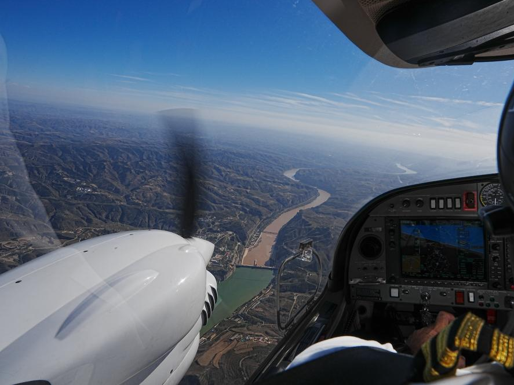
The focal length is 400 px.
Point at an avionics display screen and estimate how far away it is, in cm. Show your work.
Position in the image: (443, 249)
Endpoints: (400, 245), (484, 254)
Size in pixels = sqrt((484 - 400)^2 + (254 - 245)^2) = 84 px
Physical size ≈ 21.9 cm
Depth = focal length * physical size / size in pixels = 400 * 21.9 / 84 = 104.3 cm
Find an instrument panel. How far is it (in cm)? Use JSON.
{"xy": [445, 252], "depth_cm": 104.5}
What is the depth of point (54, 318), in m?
0.483
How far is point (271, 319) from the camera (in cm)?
88.9
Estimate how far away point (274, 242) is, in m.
0.917
